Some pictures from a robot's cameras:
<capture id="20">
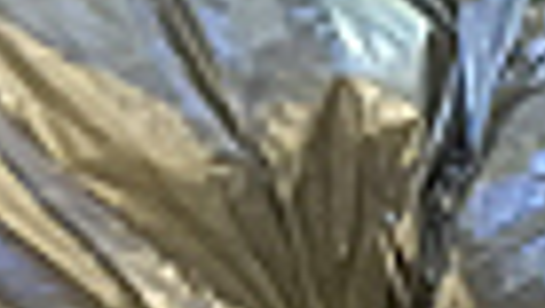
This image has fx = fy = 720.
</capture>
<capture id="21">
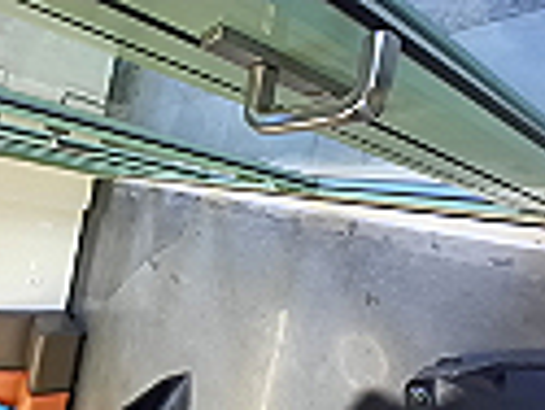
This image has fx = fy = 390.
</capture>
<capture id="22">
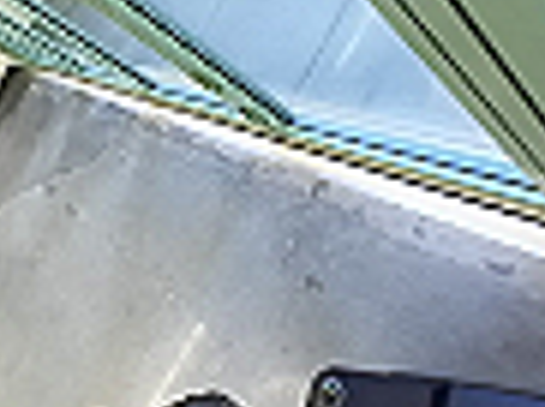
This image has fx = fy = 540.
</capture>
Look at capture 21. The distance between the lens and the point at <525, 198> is 82.6 centimeters.
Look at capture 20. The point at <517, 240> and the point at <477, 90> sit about 3.0 centimeters from each other.
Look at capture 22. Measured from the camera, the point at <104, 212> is 233.3 centimeters away.
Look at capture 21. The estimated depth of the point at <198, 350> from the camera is 227.7 centimeters.
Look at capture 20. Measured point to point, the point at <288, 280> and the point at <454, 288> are 2.9 centimeters apart.
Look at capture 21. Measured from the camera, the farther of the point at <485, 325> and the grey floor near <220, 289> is the grey floor near <220, 289>.
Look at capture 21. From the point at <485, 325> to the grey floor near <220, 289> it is 139.7 centimeters.
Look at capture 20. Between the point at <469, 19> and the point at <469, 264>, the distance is 4.9 centimeters.
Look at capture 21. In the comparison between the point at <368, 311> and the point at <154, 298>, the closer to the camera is the point at <368, 311>.
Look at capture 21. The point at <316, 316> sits 162.2 centimeters from the camera.
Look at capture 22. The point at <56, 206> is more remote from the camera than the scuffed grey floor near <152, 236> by 67.7 centimeters.
